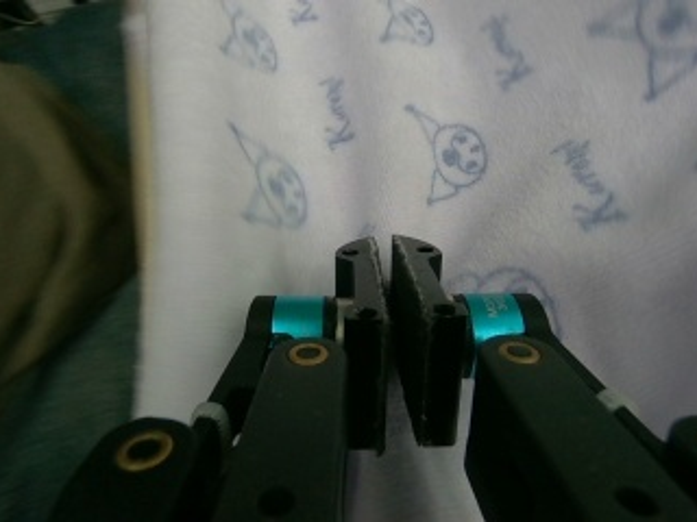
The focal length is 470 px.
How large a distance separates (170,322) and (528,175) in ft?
0.355

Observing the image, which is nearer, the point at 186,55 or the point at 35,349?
the point at 186,55

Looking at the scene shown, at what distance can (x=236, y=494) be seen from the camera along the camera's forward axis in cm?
4.7

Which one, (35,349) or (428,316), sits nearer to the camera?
(428,316)

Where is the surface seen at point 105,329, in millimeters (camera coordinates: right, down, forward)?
(-109, 31, 208)

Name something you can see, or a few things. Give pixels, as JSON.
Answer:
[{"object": "printed cloth", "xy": [528, 131]}]

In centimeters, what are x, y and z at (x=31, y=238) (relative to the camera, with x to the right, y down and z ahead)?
(-14.2, -1.0, 20.6)

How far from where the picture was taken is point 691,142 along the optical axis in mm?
136

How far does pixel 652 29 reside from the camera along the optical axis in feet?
0.475

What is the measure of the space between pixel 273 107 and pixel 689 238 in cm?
12.7

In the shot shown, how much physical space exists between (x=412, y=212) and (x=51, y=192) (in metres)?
0.183

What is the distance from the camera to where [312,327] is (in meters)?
0.088

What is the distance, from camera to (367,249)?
0.371 feet

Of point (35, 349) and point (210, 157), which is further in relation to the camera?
point (35, 349)

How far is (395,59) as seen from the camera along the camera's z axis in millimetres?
144

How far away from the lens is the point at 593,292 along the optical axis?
12.8 centimetres

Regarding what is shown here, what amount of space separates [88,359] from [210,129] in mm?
121

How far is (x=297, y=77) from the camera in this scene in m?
0.156
